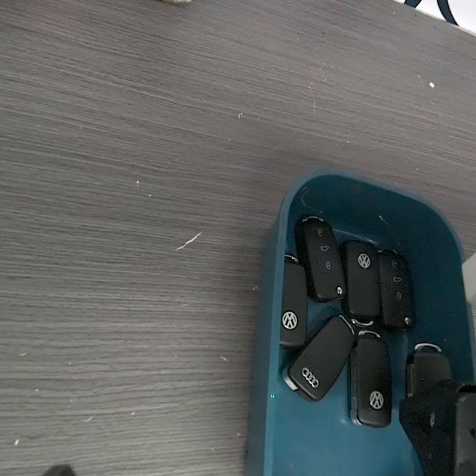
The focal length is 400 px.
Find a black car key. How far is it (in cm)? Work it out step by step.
Position in the image: (311, 375)
Edge pixels: (298, 392), (349, 324)
Apparent size = sqrt((349 - 298)^2 + (392 - 324)^2) = 85 px
True size ≈ 6.7 cm
Depth = focal length * true size / apparent size = 400 * 6.7 / 85 = 31.5 cm
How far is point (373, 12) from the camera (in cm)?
49.8
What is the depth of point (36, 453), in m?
0.237
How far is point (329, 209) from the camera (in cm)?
33.3
